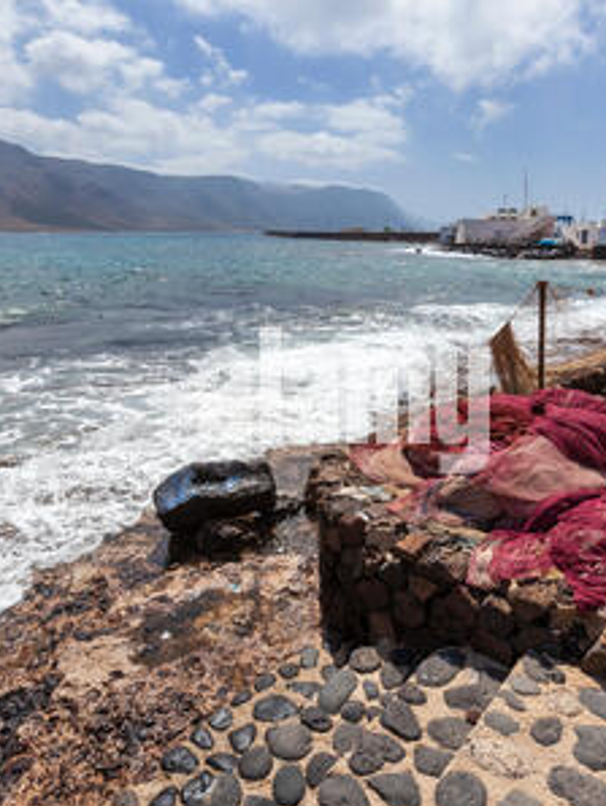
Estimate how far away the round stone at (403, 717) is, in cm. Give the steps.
Edge pixels: (382, 707), (422, 734)
Physical size ≈ 25.6 cm
Size in pixels = √((422 - 382)² + (734 - 707)²) = 48 px
Focal length ≈ 560 px
Distance from the camera = focal length · physical size / size in pixels = 560 · 25.6 / 48 = 298.7 cm
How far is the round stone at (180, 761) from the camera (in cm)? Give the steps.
Edge pixels: (161, 761), (199, 761)
Physical size ≈ 20.3 cm
Size in pixels = 199 - 161 = 38 px
Distance from the camera = focal length · physical size / size in pixels = 560 · 20.3 / 38 = 299.2 cm
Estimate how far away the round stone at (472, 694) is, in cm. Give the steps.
Edge pixels: (444, 698), (493, 693)
Physical size ≈ 27.2 cm
Size in pixels = √((493 - 444)² + (698 - 693)²) = 49 px
Distance from the camera = focal length · physical size / size in pixels = 560 · 27.2 / 49 = 310.9 cm
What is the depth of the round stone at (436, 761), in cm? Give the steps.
Edge pixels: (415, 751), (451, 760)
Physical size ≈ 18.0 cm
Size in pixels = √((451 - 415)² + (760 - 751)²) = 37 px
Distance from the camera = focal length · physical size / size in pixels = 560 · 18.0 / 37 = 272.4 cm
